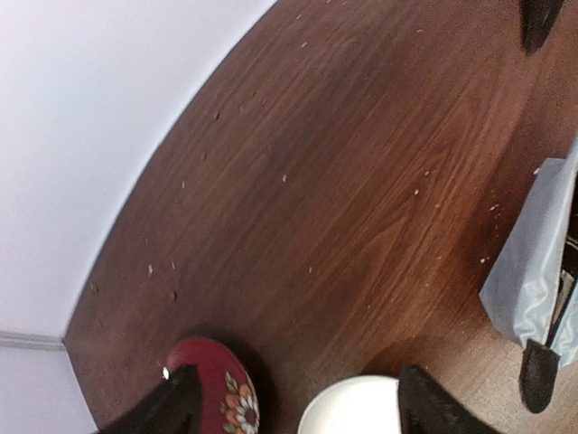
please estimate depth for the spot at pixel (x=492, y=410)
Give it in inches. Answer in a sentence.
Looking through the camera, the spot at pixel (x=492, y=410) is about 7.5 in away.
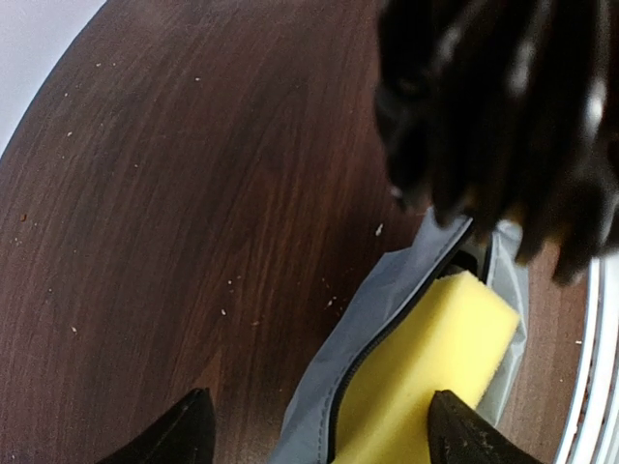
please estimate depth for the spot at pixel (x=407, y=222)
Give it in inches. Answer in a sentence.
Looking through the camera, the spot at pixel (x=407, y=222) is about 8.9 in away.
